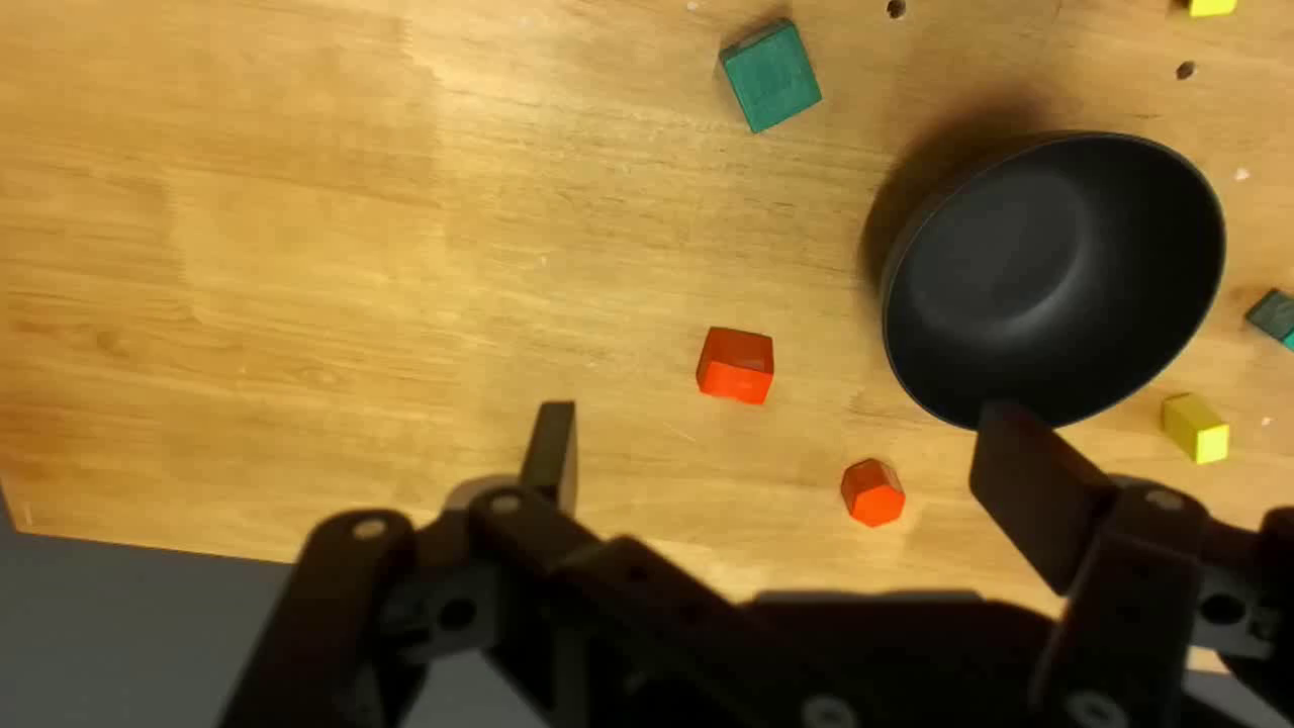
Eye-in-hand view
1. Can I get the width of the red hexagonal block?
A. 39 millimetres
B. 156 millimetres
C. 78 millimetres
A
2. The red hexagonal block — depth?
A. 240 millimetres
B. 499 millimetres
C. 116 millimetres
B
